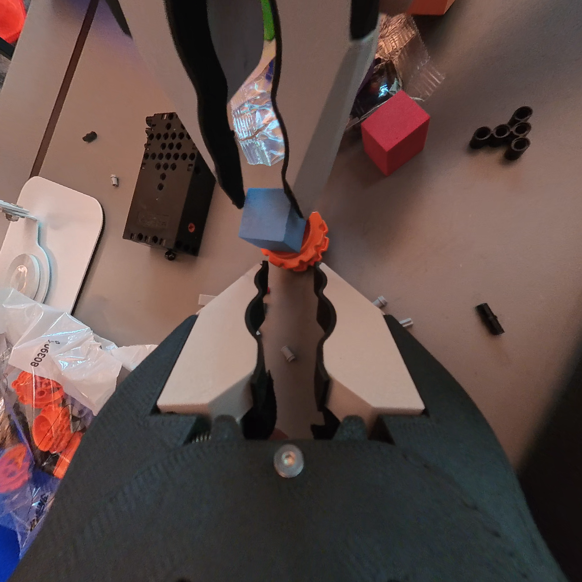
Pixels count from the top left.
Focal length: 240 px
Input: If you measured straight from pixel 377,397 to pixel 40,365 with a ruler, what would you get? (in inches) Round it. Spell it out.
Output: Ten inches.
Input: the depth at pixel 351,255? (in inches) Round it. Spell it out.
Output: Six inches.
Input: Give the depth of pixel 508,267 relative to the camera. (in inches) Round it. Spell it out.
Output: Five inches.
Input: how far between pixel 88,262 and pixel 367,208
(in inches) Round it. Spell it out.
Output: Ten inches.
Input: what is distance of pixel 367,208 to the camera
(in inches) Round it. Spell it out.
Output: Six inches.
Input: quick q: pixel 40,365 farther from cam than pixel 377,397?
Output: Yes.
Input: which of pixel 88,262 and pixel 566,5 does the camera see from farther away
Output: Pixel 88,262.
